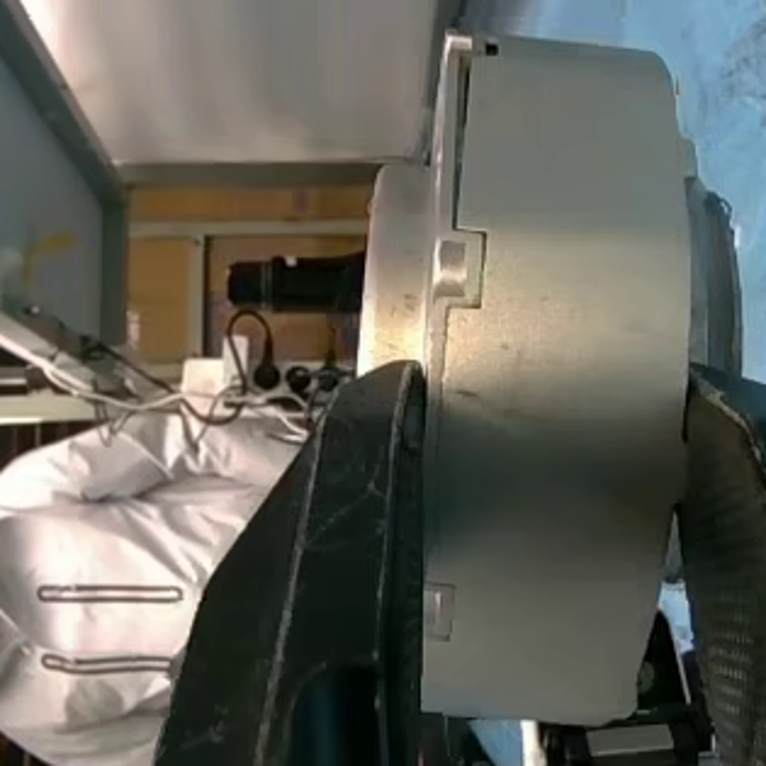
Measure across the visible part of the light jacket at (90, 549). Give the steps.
Real span ≈ 41.3 cm
Endpoints: (5, 735), (153, 415)
Apparent span = √((153 − 5)² + (735 − 415)²) = 353 px
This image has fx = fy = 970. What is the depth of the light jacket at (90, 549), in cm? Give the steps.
Distance = focal length × real span / apparent span = 970 × 41.3 / 353 = 113.5 cm
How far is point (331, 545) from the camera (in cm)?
6.9
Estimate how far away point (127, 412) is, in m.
1.215
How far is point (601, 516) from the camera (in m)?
0.094
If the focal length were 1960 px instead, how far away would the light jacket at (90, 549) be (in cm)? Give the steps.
Distance = focal length × real span / apparent span = 1960 × 41.3 / 353 = 229.3 cm
